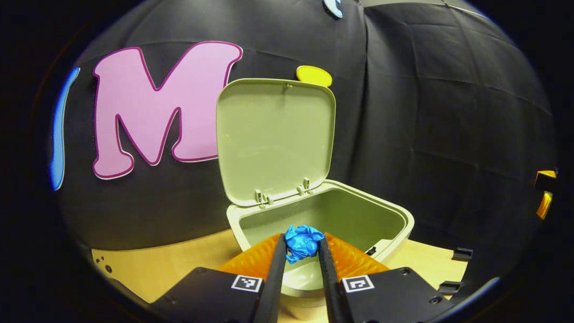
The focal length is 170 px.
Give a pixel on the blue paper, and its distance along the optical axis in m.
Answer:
[303,242], 0.126 m

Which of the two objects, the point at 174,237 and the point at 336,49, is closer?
the point at 174,237

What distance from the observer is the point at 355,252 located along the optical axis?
97mm

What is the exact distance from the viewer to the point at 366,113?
2.322 ft

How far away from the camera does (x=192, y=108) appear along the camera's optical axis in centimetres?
28.7

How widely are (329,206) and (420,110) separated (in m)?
0.643

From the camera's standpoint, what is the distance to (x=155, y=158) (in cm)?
27.0

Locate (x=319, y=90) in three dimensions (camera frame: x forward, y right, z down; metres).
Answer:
(0.255, 0.052, -0.133)

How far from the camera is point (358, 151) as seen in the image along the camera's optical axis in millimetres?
769

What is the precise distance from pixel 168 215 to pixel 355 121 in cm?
76.3

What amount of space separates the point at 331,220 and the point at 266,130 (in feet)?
0.798

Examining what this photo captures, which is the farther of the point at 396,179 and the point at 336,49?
the point at 396,179

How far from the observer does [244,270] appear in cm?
7.9

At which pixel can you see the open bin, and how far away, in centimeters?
(383,217), 21.6 centimeters

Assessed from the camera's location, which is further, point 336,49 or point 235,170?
point 336,49

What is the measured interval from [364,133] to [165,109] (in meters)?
0.773

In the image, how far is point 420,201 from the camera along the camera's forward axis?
0.578m

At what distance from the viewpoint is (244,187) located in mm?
241

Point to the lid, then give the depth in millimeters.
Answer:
[275, 136], 244 millimeters

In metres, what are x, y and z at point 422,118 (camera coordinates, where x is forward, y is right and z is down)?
(0.538, 0.581, -0.213)
